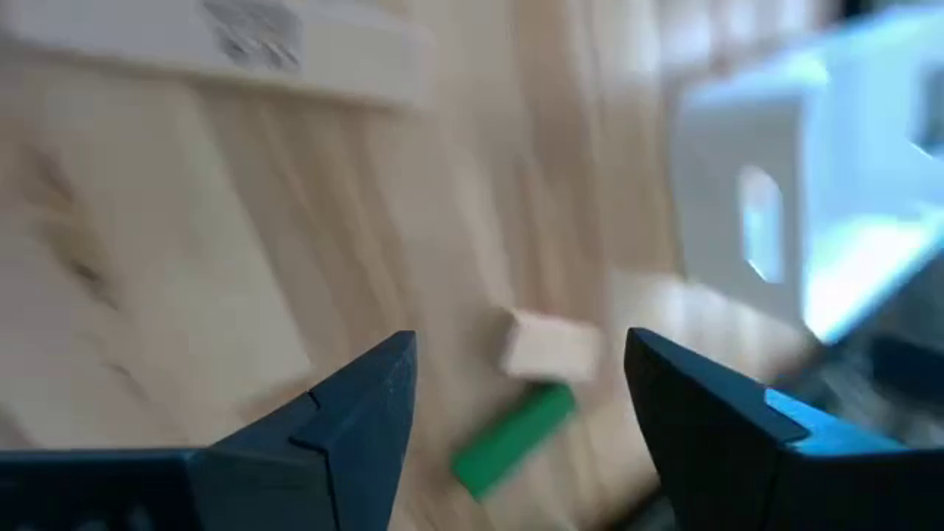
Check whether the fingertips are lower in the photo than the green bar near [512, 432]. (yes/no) No.
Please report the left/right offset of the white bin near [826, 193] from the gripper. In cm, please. From here, 25.9cm to the right.
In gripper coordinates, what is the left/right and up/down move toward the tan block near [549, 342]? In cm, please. Go 2.6cm to the right and 7.0cm down.
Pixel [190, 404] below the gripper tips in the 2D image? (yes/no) Yes.
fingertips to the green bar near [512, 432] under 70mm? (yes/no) No.
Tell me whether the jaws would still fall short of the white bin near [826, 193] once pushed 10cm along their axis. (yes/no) Yes.
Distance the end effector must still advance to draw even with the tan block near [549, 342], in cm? 12.6cm or so.
